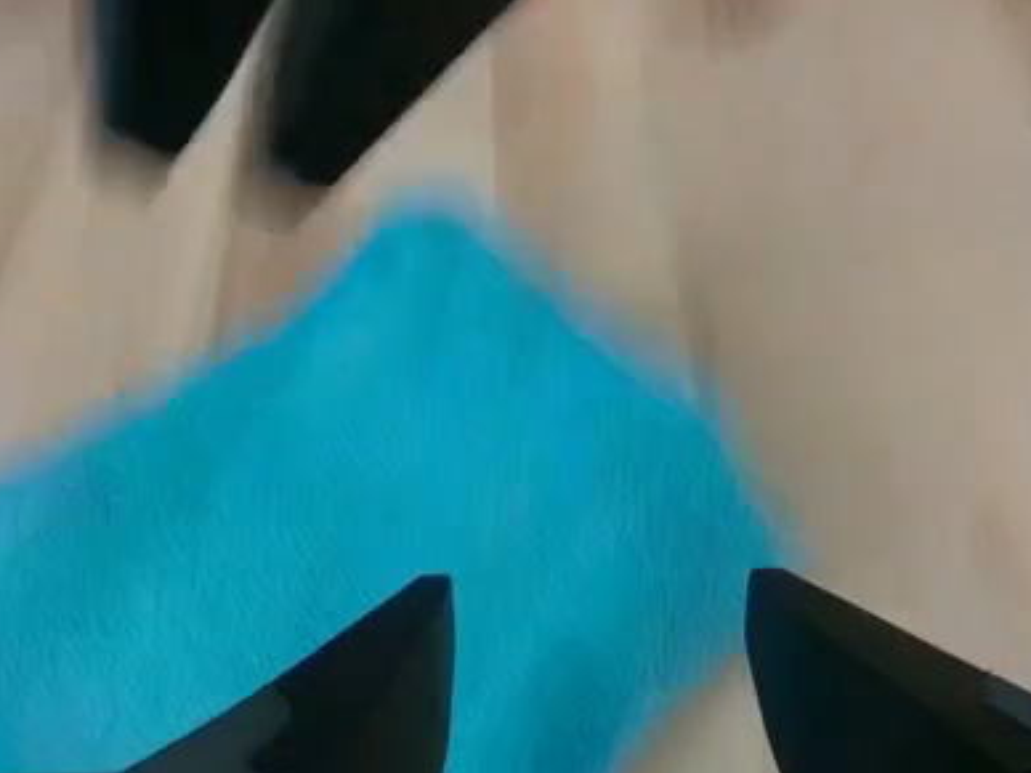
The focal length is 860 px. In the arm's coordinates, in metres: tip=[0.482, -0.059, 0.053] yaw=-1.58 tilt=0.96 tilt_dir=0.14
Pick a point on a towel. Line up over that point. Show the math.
Towel: pixel (322, 508)
Spot straight below the gripper: (637, 731)
Offset right in the image ≈ -0.062 m
Offset up in the image ≈ 0.050 m
Image right, in the arm's axes = (cos(yaw), sin(yaw)) = (cos(-1.58), sin(-1.58)) = (-0.009, -1.000)
Image up, in the arm's axes = (-sin(yaw), cos(yaw)) = (1.000, -0.009)
Move = offset right × image right + offset up × image up = -0.062 × (-0.009, -1.000) + 0.050 × (1.000, -0.009) = (0.051, 0.062) m
Target = tip + move = (0.482, -0.059) + (0.051, 0.062) = (0.533, 0.003) m
Distance to move = √(0.051² + 0.062²) = 0.080 m
Lined up before moving (within 0.02 m)? 0.080 ≥ 0.02, so no
